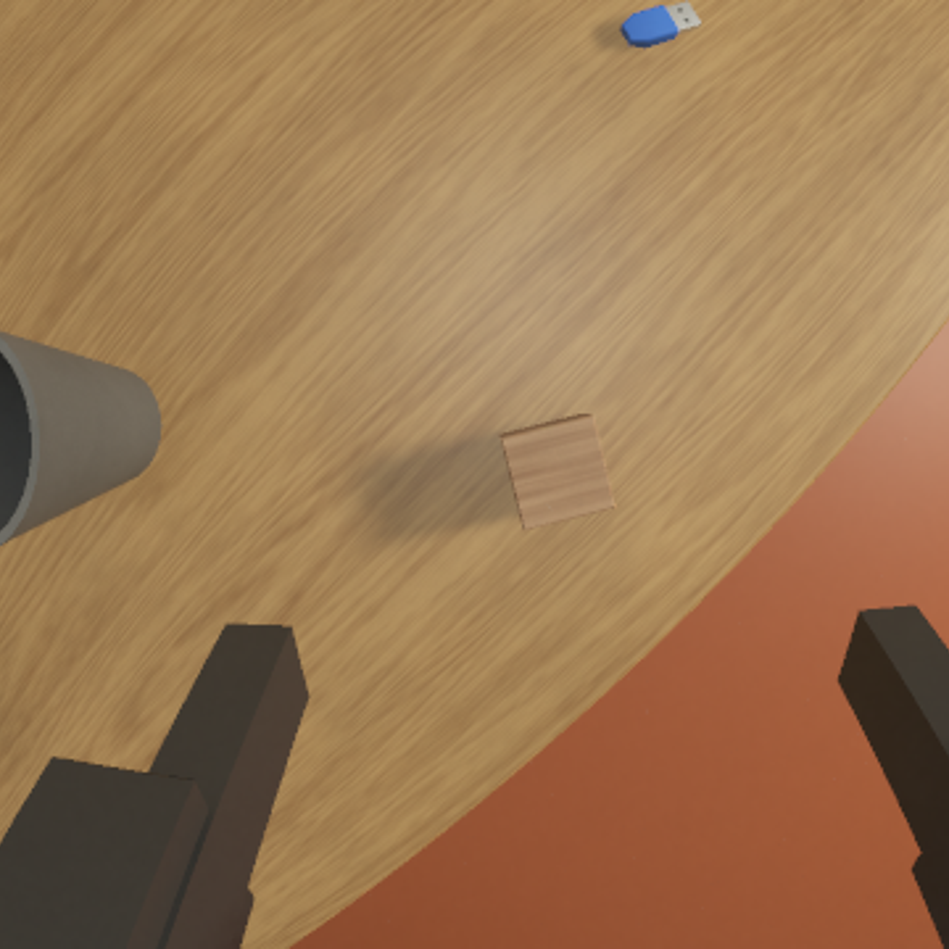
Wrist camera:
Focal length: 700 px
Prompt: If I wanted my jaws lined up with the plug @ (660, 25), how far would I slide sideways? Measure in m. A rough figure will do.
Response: From here, 0.05 metres to the right.

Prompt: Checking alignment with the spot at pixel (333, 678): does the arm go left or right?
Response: Going by the photo, left.

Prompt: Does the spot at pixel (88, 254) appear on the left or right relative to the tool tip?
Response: I'm going with left.

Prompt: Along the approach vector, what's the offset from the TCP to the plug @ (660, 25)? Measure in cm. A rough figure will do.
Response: 19 centimetres along the approach axis.

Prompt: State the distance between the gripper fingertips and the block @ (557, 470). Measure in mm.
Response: approx 116 millimetres

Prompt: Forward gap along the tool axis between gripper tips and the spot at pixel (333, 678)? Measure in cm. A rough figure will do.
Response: Roughly 11 centimetres.

